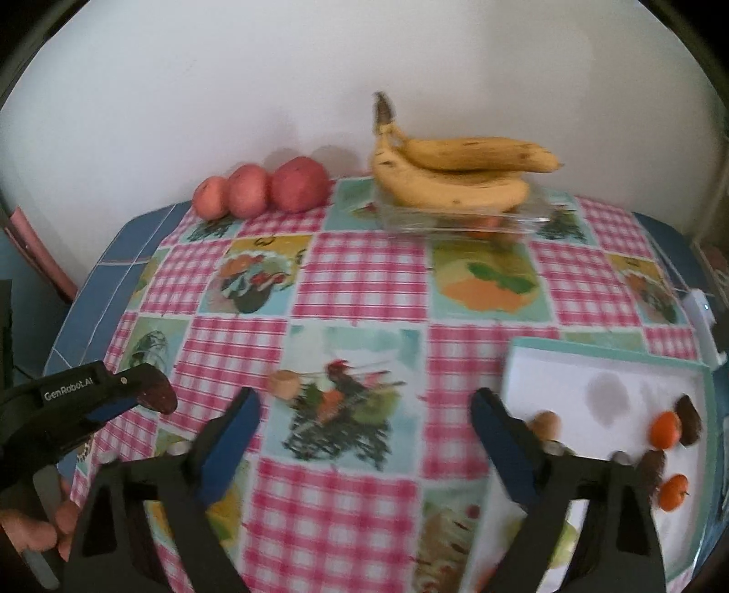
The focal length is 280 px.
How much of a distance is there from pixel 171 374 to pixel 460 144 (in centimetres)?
38.6

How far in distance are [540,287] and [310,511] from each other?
282mm

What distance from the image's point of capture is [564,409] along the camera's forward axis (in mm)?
172

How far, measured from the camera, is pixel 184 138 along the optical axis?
35.2 cm

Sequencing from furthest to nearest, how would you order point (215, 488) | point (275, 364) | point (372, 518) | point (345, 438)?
point (275, 364) → point (345, 438) → point (372, 518) → point (215, 488)

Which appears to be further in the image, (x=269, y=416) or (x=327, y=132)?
(x=327, y=132)

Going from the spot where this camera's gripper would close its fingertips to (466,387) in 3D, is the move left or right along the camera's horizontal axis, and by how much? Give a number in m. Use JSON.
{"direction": "right", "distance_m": 0.080}

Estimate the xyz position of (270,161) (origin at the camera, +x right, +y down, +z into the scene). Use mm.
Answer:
(-152, -249, 390)

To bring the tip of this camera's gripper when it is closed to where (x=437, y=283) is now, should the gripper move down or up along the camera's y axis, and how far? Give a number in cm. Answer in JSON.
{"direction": "up", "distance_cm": 6.4}

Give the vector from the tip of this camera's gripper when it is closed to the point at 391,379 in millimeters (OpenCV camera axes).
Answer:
(21, 15, 87)

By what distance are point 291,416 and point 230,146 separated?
16.95 inches

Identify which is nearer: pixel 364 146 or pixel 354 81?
pixel 354 81

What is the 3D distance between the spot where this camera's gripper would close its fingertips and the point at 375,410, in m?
0.085

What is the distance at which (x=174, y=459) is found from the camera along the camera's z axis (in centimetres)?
6.2

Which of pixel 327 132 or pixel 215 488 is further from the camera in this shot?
pixel 327 132

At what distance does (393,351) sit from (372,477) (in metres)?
0.102

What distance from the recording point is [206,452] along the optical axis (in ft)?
0.220

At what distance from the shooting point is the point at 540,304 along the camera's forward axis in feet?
0.740

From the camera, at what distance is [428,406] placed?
201 millimetres

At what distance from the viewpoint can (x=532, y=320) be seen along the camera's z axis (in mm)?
218

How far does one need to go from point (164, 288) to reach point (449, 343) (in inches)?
14.22

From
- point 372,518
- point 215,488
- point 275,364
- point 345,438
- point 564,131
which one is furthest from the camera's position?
point 564,131

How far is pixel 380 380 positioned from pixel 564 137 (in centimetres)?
41.8

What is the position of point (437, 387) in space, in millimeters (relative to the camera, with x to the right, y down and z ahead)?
(58, 57, 207)

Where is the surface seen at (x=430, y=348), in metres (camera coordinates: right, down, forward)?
(0.055, 0.029, 0.223)

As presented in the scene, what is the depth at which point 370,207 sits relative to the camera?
344 mm

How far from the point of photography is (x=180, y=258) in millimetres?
342
